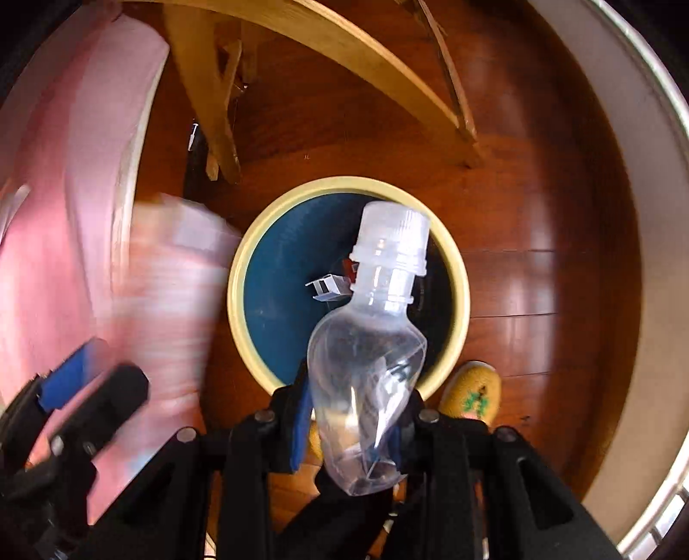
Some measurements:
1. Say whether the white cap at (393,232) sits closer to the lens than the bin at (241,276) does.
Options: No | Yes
Yes
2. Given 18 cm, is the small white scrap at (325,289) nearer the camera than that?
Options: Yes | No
No
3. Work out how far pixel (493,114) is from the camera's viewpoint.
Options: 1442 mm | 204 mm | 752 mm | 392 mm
392 mm
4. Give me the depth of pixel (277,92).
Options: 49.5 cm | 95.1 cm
49.5 cm
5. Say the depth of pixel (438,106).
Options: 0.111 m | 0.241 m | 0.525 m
0.241 m
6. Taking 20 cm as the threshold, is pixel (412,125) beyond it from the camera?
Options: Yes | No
Yes
